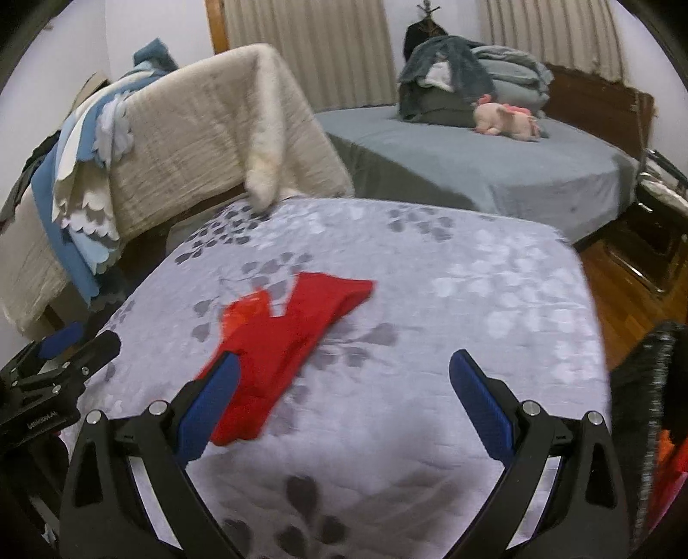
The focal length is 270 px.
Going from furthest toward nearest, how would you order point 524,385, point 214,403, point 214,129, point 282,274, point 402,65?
1. point 402,65
2. point 214,129
3. point 282,274
4. point 524,385
5. point 214,403

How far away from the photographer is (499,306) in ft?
0.663

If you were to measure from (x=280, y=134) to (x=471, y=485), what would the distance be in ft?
1.512

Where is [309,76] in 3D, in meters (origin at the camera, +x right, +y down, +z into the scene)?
(-0.309, -1.800, 1.779)

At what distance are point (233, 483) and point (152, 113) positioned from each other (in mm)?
518

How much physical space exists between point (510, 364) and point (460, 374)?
10.1cm

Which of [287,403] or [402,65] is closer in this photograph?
[287,403]

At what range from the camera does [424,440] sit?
13.9 cm

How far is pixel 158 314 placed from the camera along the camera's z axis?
25.9 cm

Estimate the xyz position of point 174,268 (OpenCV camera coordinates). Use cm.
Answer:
(-25.0, -2.0, 32.8)

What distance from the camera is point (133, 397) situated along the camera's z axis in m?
0.177

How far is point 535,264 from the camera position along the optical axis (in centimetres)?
22.8

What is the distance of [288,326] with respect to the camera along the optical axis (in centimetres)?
18.3

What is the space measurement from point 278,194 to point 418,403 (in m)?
0.382

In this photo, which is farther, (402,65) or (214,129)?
(402,65)

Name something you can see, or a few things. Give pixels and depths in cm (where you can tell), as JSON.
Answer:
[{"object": "bin", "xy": [645, 379]}, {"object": "bed", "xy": [473, 164], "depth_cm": 54.3}, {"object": "red trash", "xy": [293, 340], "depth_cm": 17.7}]

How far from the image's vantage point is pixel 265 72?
0.315m

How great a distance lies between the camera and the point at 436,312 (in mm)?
212
